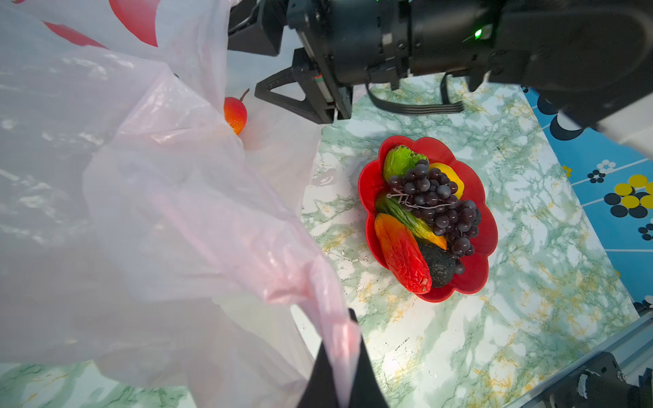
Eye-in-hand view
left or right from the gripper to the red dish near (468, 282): right
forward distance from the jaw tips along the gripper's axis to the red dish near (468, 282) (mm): 186
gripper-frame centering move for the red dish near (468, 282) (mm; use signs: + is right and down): 195, 184
